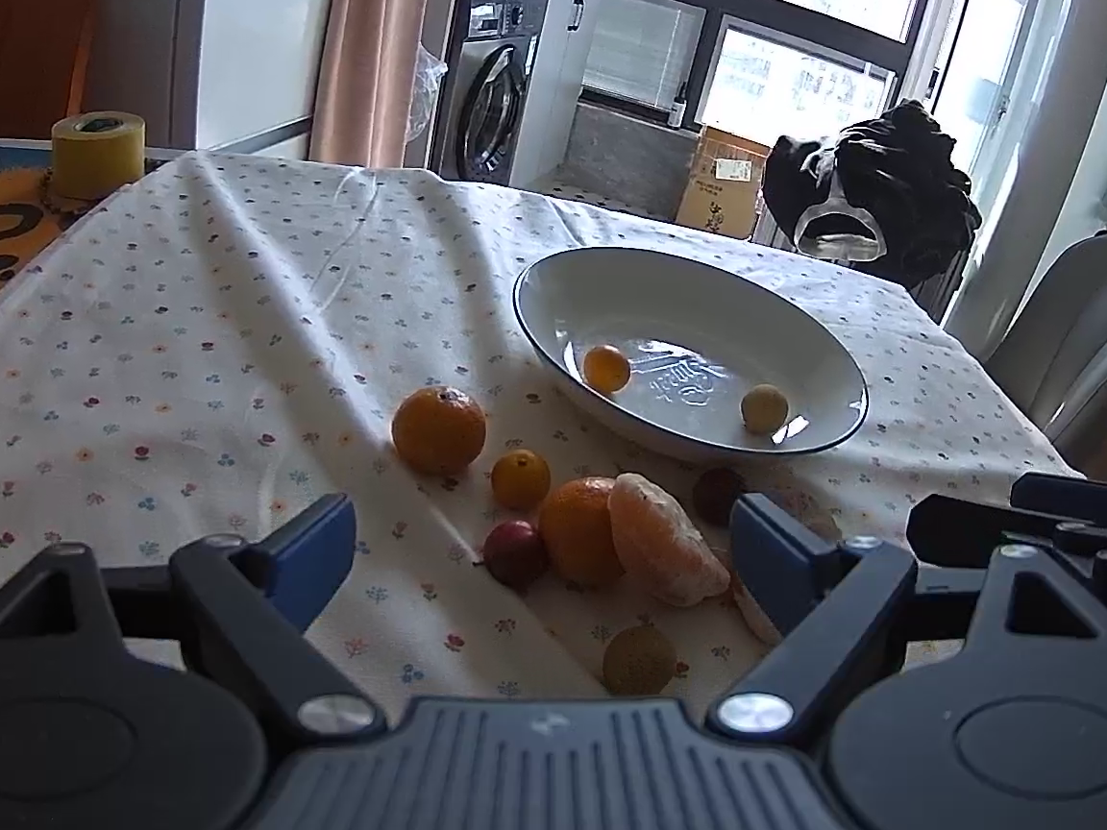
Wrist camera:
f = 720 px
I'm wondering how far the brownish round fruit at (638,658) is from the mandarin at (439,430). Tell me briefly.
Around 4.9 inches.
Before I do anything, I need to know how wide the mandarin is. Tell me briefly.
It's about 1.5 inches across.
How far from the camera would you say the mandarin is? Tell me briefly.
11.5 inches.
what depth is the white bowl at
Tell me briefly.
The depth is 16.6 inches.
